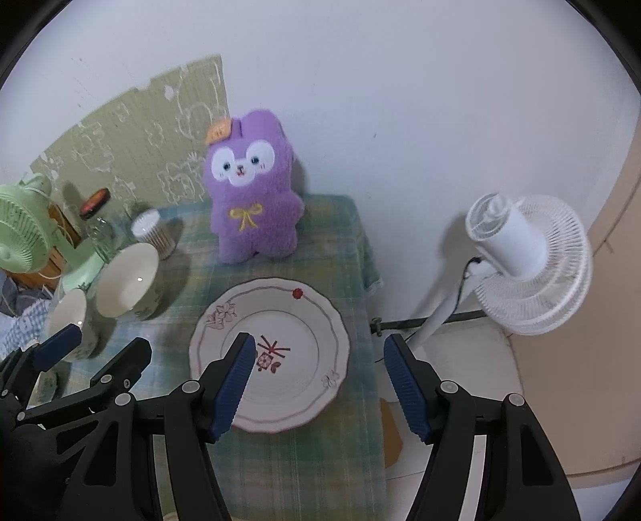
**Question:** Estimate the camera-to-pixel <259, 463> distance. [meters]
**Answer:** roughly 0.197 m

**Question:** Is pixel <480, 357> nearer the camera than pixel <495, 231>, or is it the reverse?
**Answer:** pixel <495, 231>

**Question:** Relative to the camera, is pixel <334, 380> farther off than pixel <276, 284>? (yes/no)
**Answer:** no

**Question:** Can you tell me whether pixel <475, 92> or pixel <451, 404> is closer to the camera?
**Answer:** pixel <451, 404>

